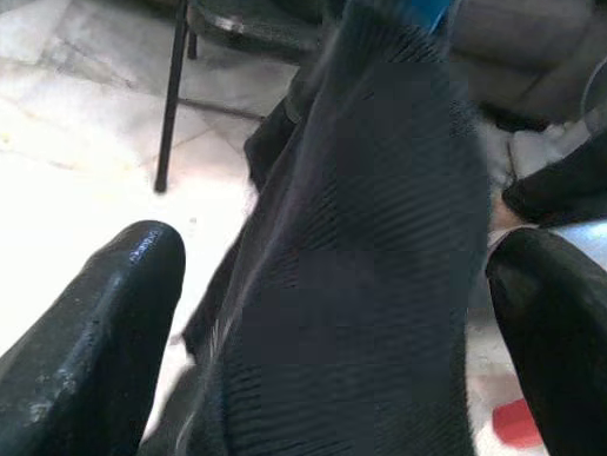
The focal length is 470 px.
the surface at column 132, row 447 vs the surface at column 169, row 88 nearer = the surface at column 132, row 447
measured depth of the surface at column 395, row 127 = 7.7 centimetres
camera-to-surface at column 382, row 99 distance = 7.8 centimetres
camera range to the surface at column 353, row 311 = 7.4 centimetres
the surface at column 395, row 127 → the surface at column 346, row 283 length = 2.6 centimetres
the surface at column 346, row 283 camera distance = 7.5 centimetres
